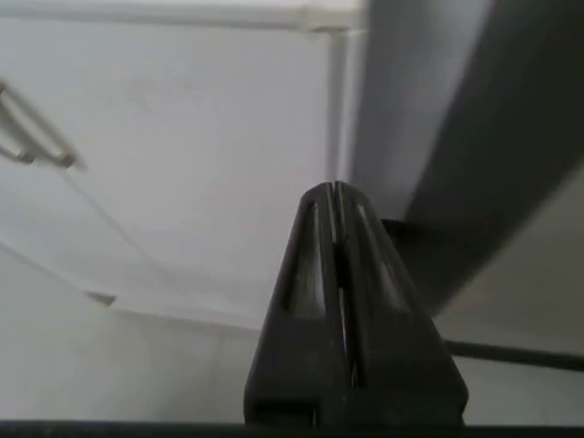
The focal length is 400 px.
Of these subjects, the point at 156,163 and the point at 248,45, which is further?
the point at 156,163

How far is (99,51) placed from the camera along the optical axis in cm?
27.6

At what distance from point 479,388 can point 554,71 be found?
841 millimetres

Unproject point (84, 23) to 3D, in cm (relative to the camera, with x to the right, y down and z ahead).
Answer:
(-13.2, -12.4, 25.7)

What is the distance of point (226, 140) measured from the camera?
13.23 inches

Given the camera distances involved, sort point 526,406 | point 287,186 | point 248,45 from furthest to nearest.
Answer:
point 526,406 → point 287,186 → point 248,45

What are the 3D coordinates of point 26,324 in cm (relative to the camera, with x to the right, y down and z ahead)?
(-68.9, 27.3, 105.9)

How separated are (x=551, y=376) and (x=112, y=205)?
1.008 m

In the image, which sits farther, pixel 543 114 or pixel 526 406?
pixel 526 406

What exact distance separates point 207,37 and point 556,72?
0.835 ft

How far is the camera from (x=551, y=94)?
0.992 feet

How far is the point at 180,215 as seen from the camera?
0.474 meters

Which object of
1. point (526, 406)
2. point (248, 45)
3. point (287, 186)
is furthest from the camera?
point (526, 406)

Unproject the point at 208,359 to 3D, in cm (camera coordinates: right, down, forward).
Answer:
(-20.5, 34.3, 98.9)

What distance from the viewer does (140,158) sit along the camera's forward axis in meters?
0.381

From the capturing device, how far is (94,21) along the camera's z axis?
254 millimetres

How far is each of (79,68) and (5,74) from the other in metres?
0.066

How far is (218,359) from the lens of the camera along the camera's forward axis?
987mm

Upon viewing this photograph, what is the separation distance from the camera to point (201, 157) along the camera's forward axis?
363 mm

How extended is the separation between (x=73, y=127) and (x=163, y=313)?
756 millimetres

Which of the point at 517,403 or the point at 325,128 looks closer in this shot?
the point at 325,128

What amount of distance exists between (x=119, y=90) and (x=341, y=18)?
17.6cm

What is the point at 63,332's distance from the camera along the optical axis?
3.418 ft
